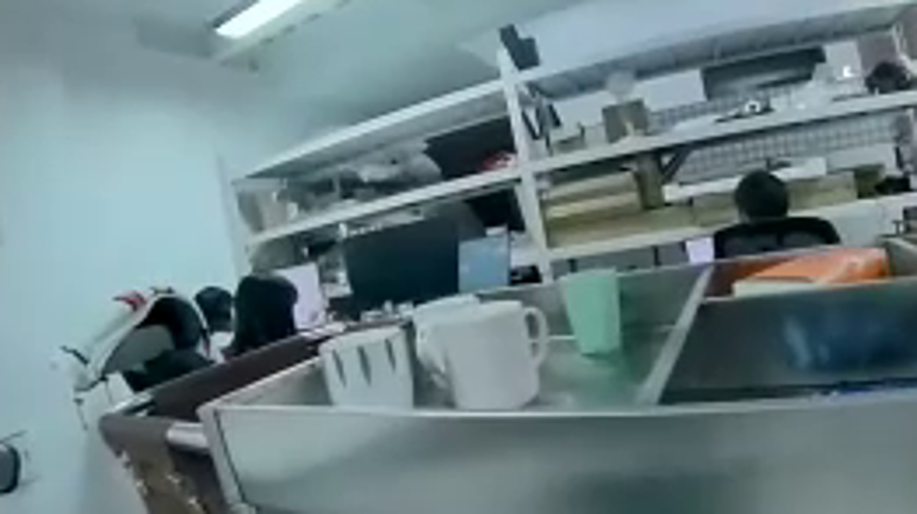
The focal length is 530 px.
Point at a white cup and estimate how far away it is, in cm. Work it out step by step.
Position in the image: (365, 361)
Edges: (326, 377), (412, 364)
Span in pixels = √((412 - 326)² + (377 - 364)²) = 87 px
Real span ≈ 7.5 cm
Distance = focal length · real span / span in pixels = 530 · 7.5 / 87 = 45.7 cm
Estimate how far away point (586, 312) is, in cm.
59.7
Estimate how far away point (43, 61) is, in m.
1.931
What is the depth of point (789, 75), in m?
6.133
